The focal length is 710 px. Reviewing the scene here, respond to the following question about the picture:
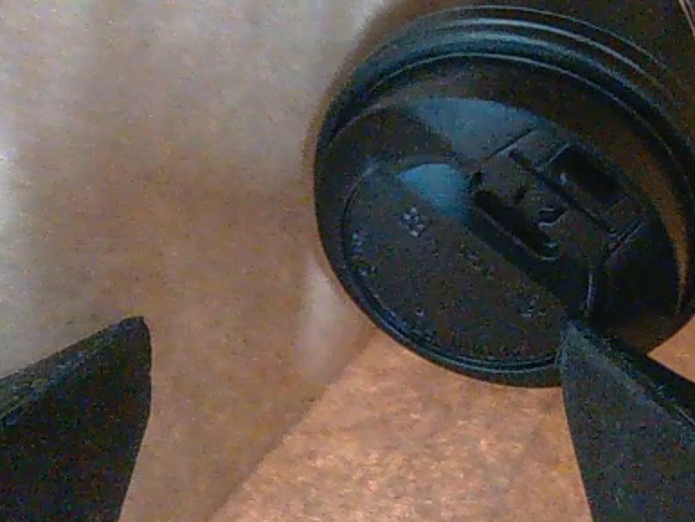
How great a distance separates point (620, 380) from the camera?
0.11 meters

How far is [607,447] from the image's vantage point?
0.12 m

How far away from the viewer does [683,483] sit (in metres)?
0.09

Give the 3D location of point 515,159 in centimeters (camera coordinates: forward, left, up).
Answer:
(13.2, -3.2, 1.9)

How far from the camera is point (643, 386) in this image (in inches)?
4.06

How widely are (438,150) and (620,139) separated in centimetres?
3.4

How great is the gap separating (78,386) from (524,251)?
0.09 m

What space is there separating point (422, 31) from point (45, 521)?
11.2 centimetres

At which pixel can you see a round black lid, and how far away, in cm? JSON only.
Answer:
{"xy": [510, 234], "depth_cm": 14.0}

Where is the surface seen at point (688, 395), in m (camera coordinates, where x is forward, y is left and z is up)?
(0.098, -0.048, -0.019)

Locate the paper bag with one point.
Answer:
(60, 54)

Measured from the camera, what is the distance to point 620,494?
0.366 feet

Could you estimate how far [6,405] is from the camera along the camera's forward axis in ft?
0.32

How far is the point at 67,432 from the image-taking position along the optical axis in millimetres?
112

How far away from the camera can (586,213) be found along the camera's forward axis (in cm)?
13.0
